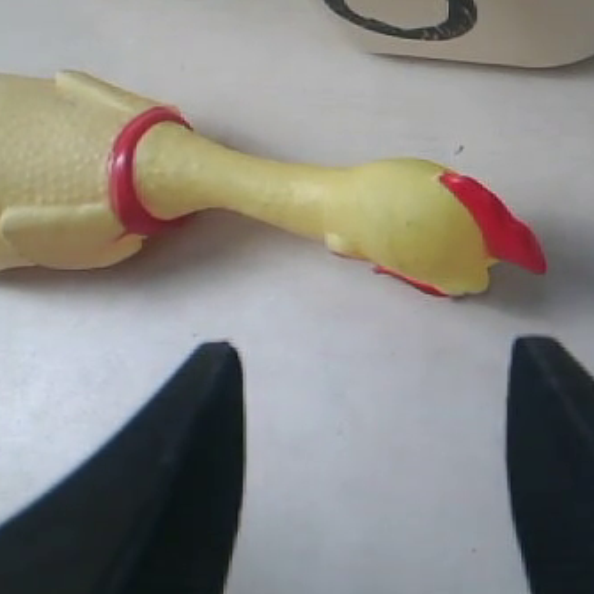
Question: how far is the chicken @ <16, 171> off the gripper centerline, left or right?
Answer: Something like 136 millimeters left.

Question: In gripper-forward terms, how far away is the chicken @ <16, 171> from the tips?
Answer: The chicken @ <16, 171>: 221 millimeters.

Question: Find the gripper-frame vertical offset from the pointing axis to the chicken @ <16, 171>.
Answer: It's 49 millimeters down.

